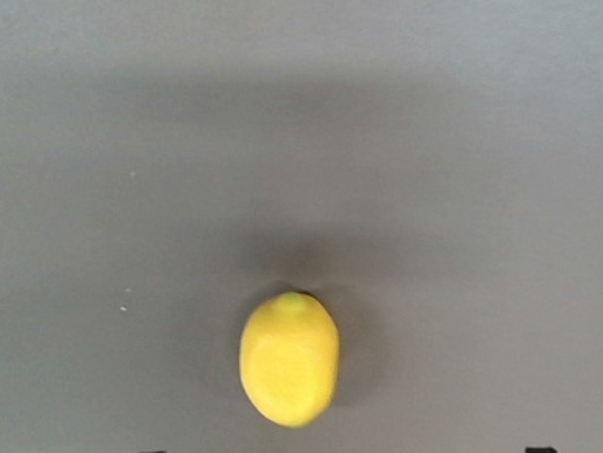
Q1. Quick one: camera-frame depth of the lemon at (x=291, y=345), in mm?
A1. 367

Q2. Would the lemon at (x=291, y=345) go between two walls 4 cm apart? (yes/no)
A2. no

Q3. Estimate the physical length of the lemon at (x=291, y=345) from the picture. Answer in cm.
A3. 8.4

